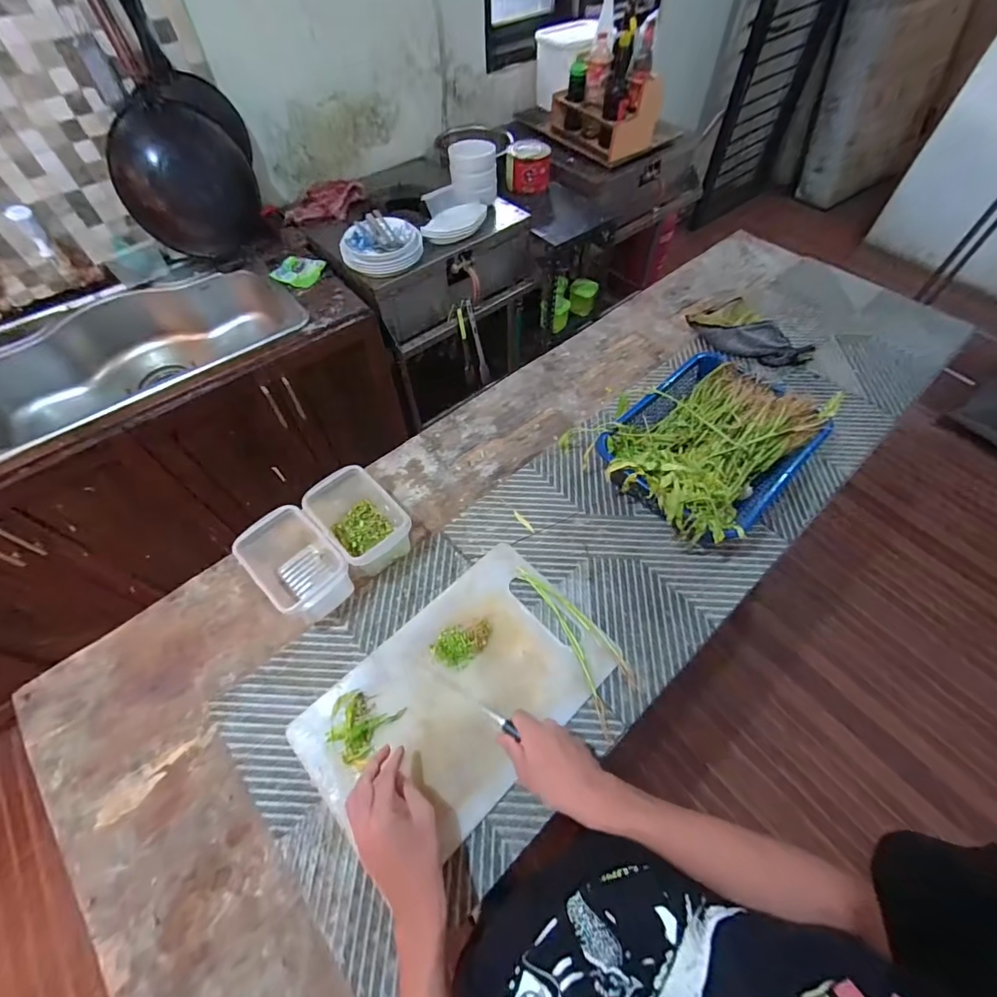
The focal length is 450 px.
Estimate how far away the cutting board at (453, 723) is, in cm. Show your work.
Edge pixels: (334, 817), (551, 631)
True span ~ 38.7 cm
Apparent span = sqrt((551 - 334)**2 + (817 - 631)**2) = 286 px
Distance = focal length * true span / apparent span = 450 * 38.7 / 286 = 60.9 cm
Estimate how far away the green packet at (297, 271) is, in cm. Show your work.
Edge pixels: (272, 270), (321, 278)
True span ~ 14.6 cm
Apparent span = sqrt((321 - 272)**2 + (278 - 270)**2) = 50 px
Distance = focal length * true span / apparent span = 450 * 14.6 / 50 = 131.4 cm
